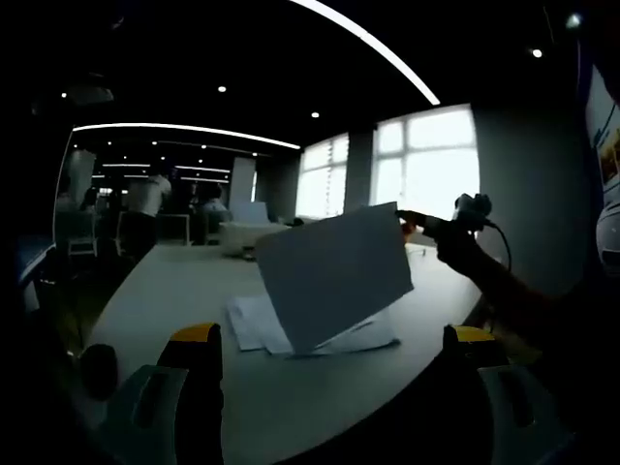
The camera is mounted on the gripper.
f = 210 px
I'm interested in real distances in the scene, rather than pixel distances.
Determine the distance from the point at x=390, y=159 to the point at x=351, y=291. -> About 3.07 m.
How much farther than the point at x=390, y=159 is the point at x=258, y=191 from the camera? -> 2.91 m farther.
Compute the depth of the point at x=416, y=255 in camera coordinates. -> It's roughly 1.43 m from the lens.
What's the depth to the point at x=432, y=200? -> Close to 2.40 m.
